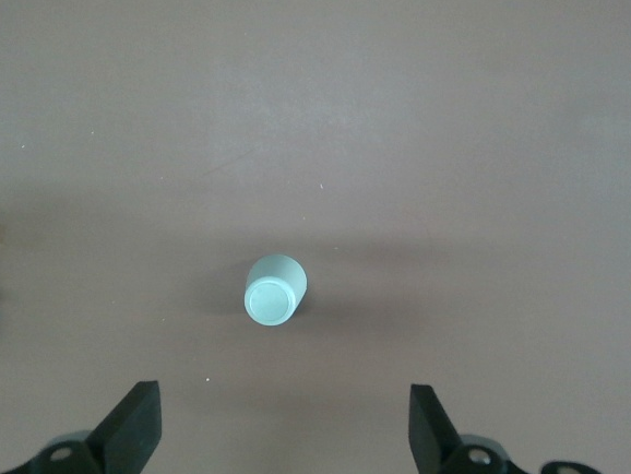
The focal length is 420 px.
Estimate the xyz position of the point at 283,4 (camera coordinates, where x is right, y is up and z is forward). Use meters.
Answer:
(-0.038, 0.270, 0.491)

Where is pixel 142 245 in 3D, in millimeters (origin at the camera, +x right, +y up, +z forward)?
(-220, -10, 537)

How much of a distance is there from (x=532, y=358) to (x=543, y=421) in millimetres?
94

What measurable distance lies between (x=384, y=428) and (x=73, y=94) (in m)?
0.586

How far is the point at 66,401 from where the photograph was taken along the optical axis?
571 mm

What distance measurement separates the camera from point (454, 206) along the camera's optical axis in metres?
0.527

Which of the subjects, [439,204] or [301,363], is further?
[301,363]

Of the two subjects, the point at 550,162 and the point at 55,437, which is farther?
the point at 55,437

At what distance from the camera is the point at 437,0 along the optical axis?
489mm

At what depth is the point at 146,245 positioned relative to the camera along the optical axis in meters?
0.537

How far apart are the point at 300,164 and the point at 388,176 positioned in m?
0.108

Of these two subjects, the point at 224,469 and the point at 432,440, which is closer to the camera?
the point at 432,440

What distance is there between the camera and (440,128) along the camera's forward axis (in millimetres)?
512

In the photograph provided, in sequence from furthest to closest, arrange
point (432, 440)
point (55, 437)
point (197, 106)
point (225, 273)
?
point (55, 437)
point (225, 273)
point (197, 106)
point (432, 440)

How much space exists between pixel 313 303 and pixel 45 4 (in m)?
0.478

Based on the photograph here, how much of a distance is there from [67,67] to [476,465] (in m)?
0.585

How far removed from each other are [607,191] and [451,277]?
220 mm

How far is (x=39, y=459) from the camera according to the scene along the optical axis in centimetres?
11.4

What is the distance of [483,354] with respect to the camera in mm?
557

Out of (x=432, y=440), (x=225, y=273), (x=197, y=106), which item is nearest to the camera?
(x=432, y=440)

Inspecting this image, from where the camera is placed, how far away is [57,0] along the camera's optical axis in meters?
0.492

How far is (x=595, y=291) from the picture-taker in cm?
54.2

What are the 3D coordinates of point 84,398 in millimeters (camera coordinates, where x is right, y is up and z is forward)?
(-315, -219, 570)
